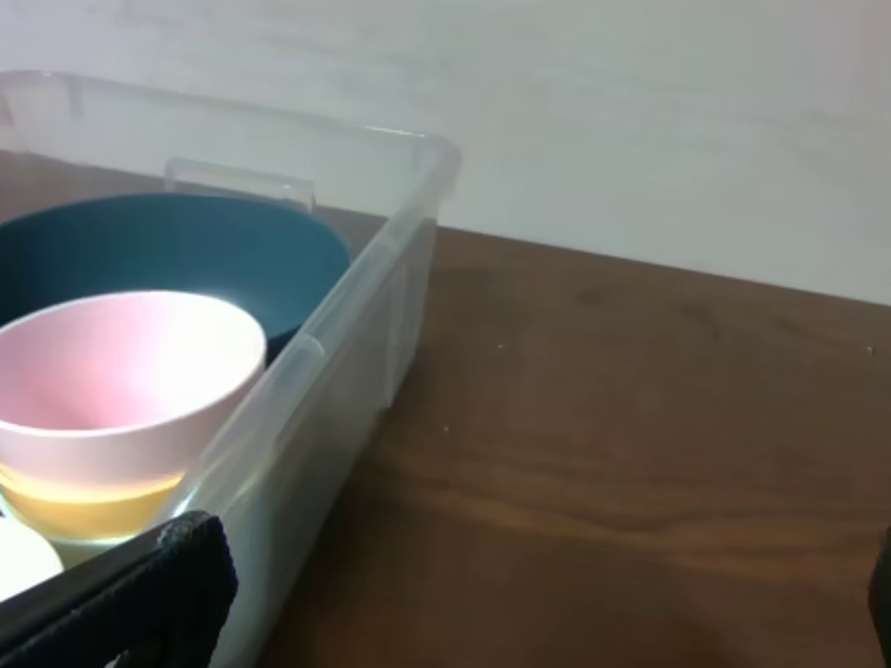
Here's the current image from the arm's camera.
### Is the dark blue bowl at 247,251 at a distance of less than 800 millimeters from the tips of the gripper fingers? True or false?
True.

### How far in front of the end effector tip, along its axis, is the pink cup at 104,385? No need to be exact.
4 inches.

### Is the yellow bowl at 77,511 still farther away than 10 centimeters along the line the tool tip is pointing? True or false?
False.

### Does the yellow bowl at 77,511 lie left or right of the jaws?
Left.

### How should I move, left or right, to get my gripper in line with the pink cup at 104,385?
Left.

